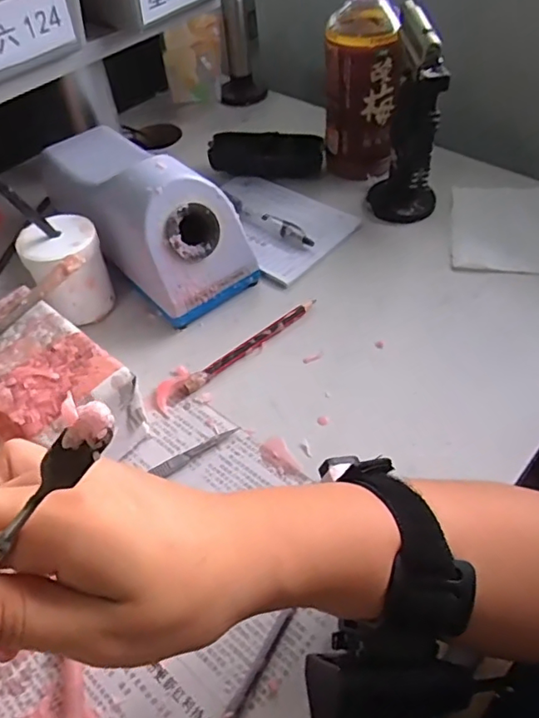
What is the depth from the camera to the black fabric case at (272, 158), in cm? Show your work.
Edge pixels: (207, 155), (323, 155)
Physical size across the view ≈ 11.5 cm
Size in pixels = 323 − 207 = 116 px
Focal length ≈ 550 px
Depth = focal length × physical size ÷ size in pixels = 550 × 11.5 ÷ 116 = 54.5 cm
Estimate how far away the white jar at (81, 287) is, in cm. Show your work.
Edge pixels: (49, 216), (92, 323)
Physical size across the view ≈ 8.8 cm
Size in pixels = √((92 − 49)² + (323 − 216)²) = 115 px
Depth = focal length × physical size ÷ size in pixels = 550 × 8.8 ÷ 115 = 42.1 cm
